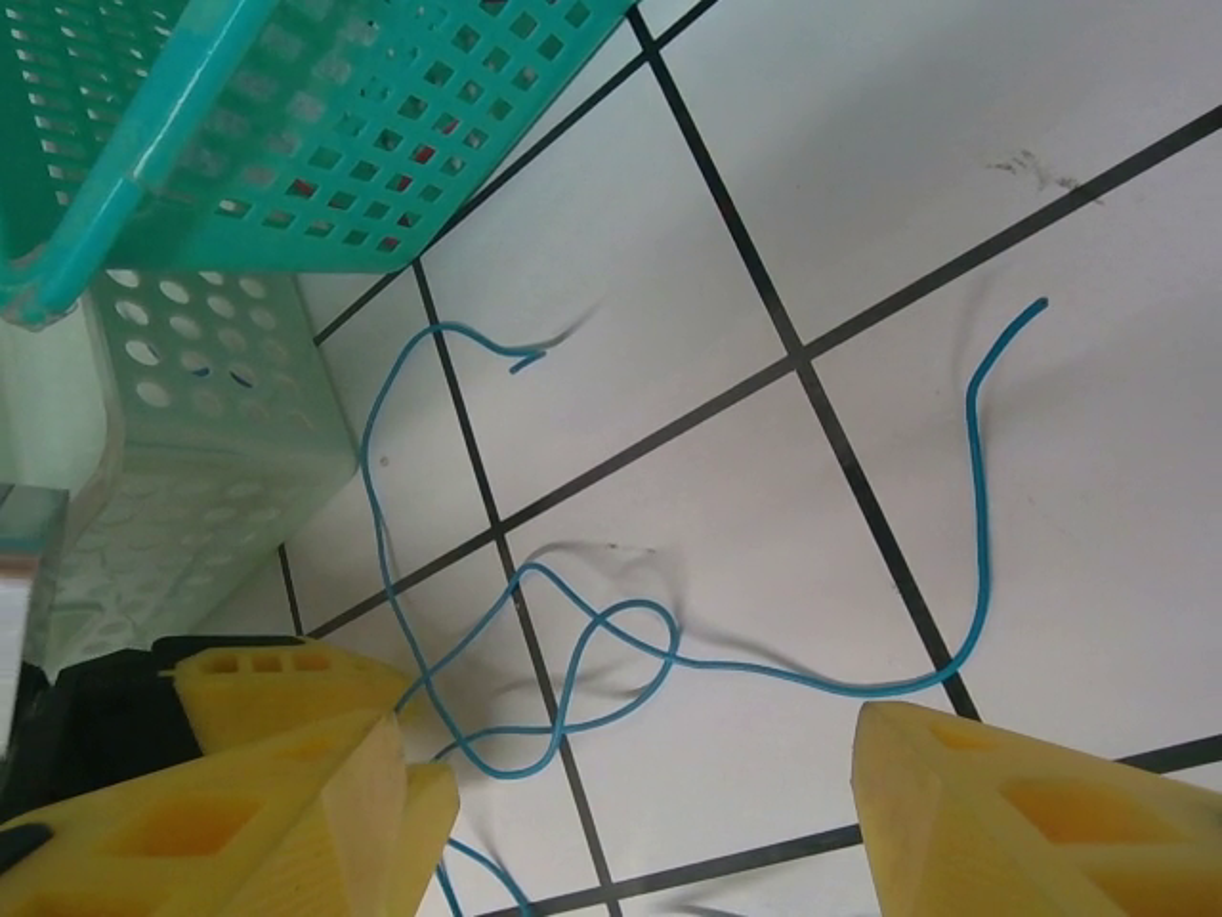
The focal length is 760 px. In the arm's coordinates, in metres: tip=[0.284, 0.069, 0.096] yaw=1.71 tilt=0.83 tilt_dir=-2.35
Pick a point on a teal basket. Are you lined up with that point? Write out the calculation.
Teal basket: pixel (121, 153)
Going straight down, the gripper lands at: (845, 676)
Error right in the picture ≈ -0.096 m
Error up in the picture ≈ 0.102 m
Picture right, in the arm's axes = (cos(yaw), sin(yaw)) = (cos(1.71), sin(1.71)) = (-0.139, 0.990)
Picture up, in the arm's axes = (-sin(yaw), cos(yaw)) = (-0.990, -0.139)
Move = error right × picture right + error up × picture up = -0.096 × (-0.139, 0.990) + 0.102 × (-0.990, -0.139) = (-0.088, -0.109) m
Goal = tip + move = (0.284, 0.069) + (-0.088, -0.109) = (0.196, -0.040) m
Length of the move = √((-0.088)² + (-0.109)²) = 0.140 m
Lined up (within 0.02 m)? 0.140 ≥ 0.02, so no
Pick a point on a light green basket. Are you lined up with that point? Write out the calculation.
Light green basket: pixel (226, 447)
Going straight down, the gripper lands at: (845, 676)
Error right in the picture ≈ -0.152 m
Error up in the picture ≈ 0.060 m
Picture right, in the arm's axes = (cos(yaw), sin(yaw)) = (cos(1.71), sin(1.71)) = (-0.139, 0.990)
Picture up, in the arm's axes = (-sin(yaw), cos(yaw)) = (-0.990, -0.139)
Move = error right × picture right + error up × picture up = -0.152 × (-0.139, 0.990) + 0.060 × (-0.990, -0.139) = (-0.038, -0.159) m
Goal = tip + move = (0.284, 0.069) + (-0.038, -0.159) = (0.246, -0.090) m
Length of the move = √((-0.038)² + (-0.159)²) = 0.163 m
Lined up (within 0.02 m)? 0.163 ≥ 0.02, so no
